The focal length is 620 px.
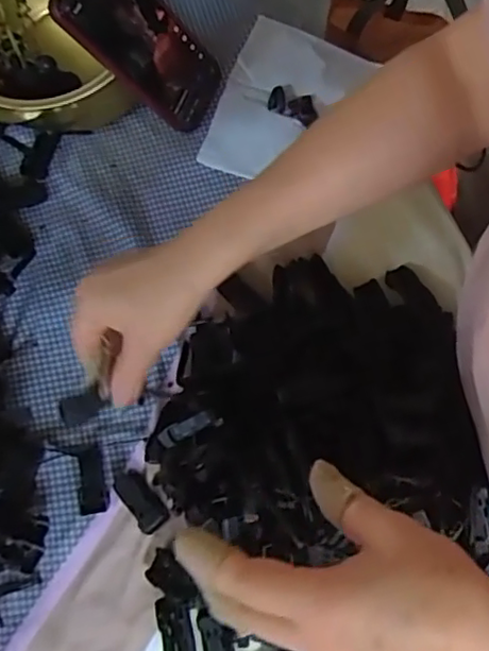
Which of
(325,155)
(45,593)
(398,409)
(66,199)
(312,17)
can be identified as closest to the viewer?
(325,155)

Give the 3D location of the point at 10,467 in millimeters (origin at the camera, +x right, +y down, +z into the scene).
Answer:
(-165, 98, 500)

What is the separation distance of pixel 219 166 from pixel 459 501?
1.097 ft

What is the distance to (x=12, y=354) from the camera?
0.55 meters

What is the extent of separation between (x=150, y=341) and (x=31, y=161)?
0.919 ft

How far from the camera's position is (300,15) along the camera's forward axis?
5.058ft

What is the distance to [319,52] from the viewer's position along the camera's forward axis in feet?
1.82

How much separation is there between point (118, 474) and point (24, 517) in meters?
0.07

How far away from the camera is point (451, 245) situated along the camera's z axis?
501 millimetres

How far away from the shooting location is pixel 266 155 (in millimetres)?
546

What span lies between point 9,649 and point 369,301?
36.0 cm

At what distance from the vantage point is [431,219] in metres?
0.49

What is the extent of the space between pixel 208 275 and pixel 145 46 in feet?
0.79

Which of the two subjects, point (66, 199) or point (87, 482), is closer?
point (87, 482)

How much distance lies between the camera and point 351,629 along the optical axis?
0.26 metres

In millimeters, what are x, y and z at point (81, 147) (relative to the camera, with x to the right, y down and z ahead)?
(-146, -166, 575)

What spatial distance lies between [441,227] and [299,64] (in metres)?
0.21

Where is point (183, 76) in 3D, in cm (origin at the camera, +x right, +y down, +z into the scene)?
(-5.3, -22.2, 53.8)

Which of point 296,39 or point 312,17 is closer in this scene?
point 296,39

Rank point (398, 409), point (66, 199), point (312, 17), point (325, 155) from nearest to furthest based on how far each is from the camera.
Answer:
point (325, 155), point (398, 409), point (66, 199), point (312, 17)

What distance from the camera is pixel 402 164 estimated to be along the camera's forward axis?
1.205 ft

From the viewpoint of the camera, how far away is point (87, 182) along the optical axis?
1.874ft
